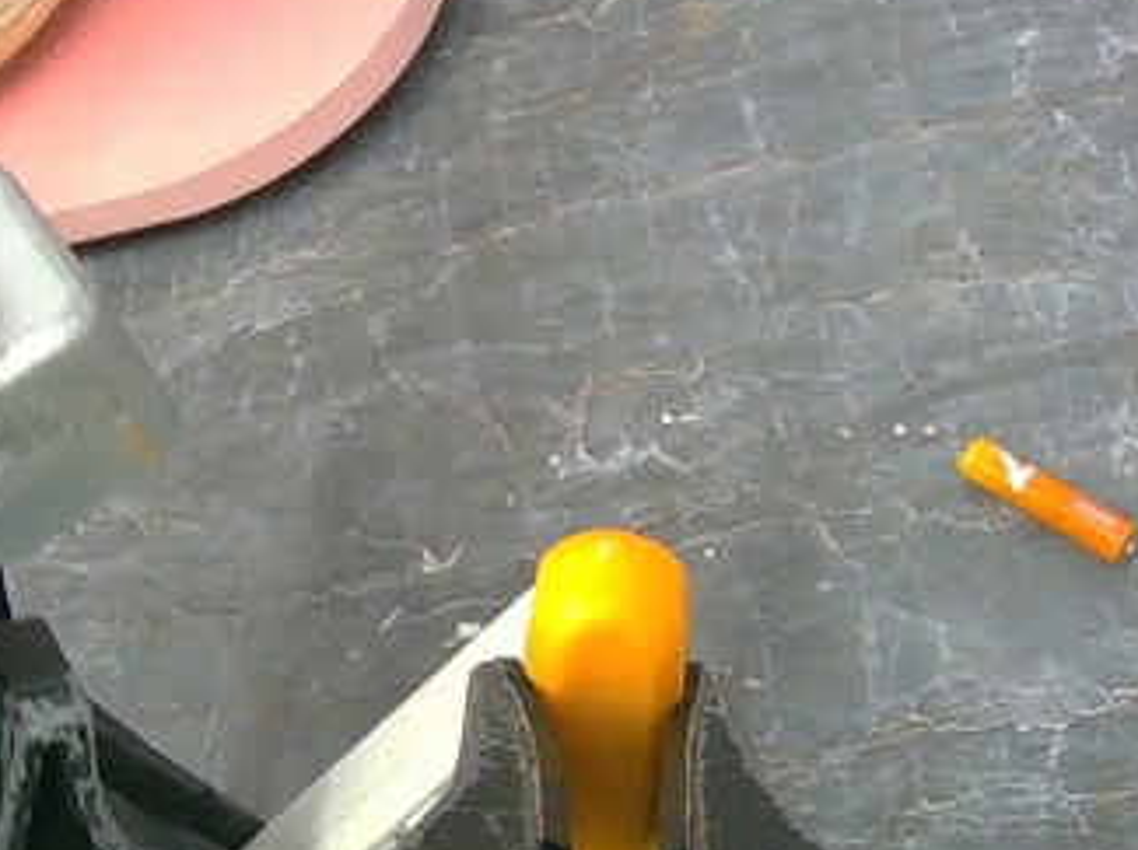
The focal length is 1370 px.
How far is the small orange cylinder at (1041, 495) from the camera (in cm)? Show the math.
Physical size: about 4.5 cm
Edges: (965, 450), (1134, 550)
Size in pixels = sqrt((1134 - 965)^2 + (550 - 450)^2) = 196 px
Distance = focal length * physical size / size in pixels = 1370 * 4.5 / 196 = 31.5 cm
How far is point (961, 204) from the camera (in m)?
0.362
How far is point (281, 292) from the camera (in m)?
0.422
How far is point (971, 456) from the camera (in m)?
0.319
